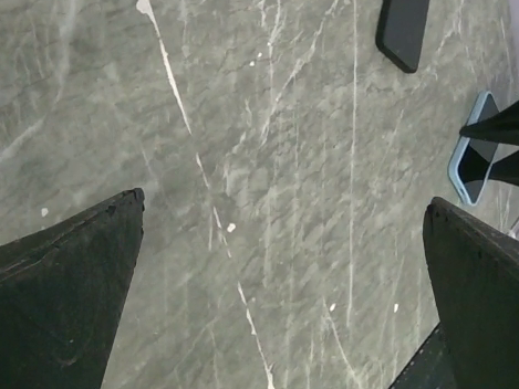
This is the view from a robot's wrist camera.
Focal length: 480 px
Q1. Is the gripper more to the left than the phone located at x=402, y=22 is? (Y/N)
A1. Y.

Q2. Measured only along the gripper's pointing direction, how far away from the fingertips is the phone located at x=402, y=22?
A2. 33 centimeters.

